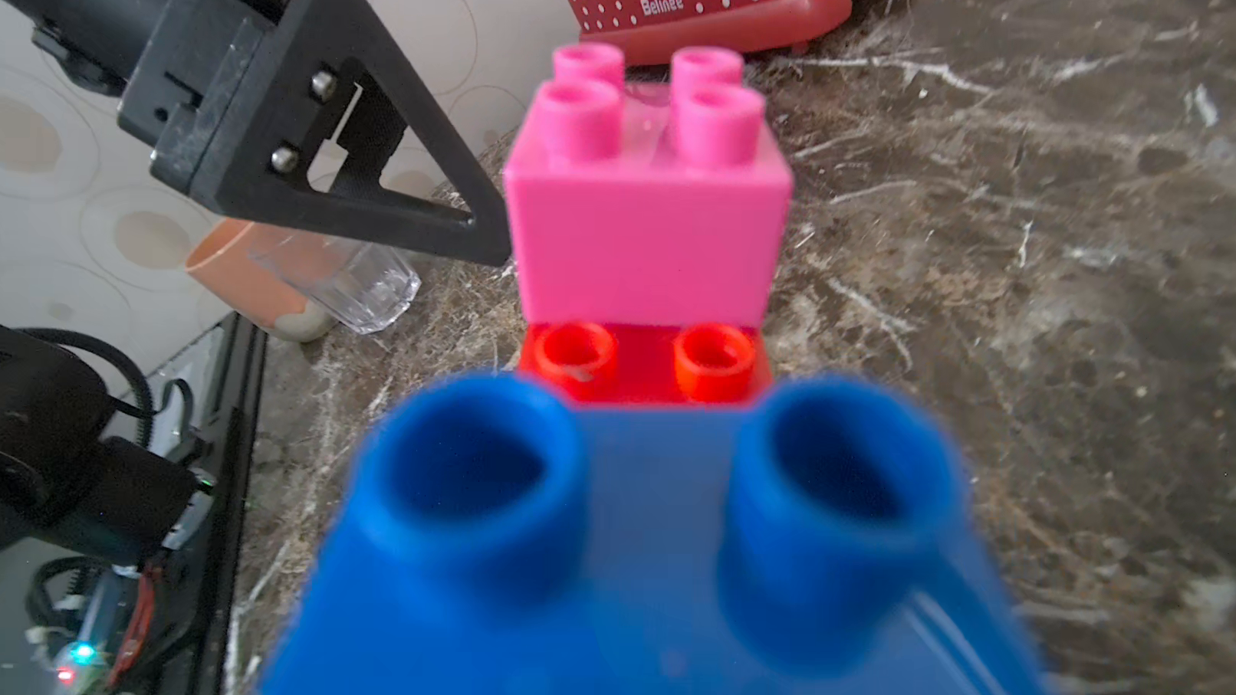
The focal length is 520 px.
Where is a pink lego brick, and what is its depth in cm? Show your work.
Position in the image: (707, 186)
Edge pixels: (505, 183), (791, 187)
Size in pixels = √((791 − 505)² + (187 − 183)²) = 286 px
True size ≈ 3.2 cm
Distance from the camera = focal length × true size / size in pixels = 520 × 3.2 / 286 = 5.8 cm
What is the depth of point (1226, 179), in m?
0.195
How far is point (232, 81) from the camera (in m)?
0.126
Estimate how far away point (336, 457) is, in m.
0.336
